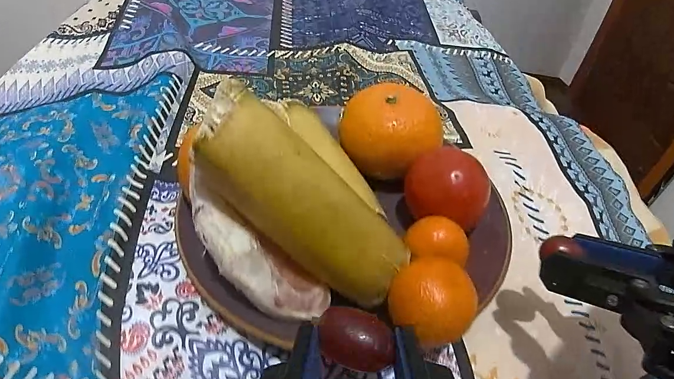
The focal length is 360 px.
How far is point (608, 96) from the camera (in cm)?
155.2
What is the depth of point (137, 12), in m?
0.29
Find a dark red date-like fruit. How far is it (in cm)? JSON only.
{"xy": [356, 340], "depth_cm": 11.2}
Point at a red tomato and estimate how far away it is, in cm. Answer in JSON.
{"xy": [447, 183], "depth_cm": 18.5}
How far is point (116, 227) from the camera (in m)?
0.17
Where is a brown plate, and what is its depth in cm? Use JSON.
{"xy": [490, 239], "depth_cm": 20.3}
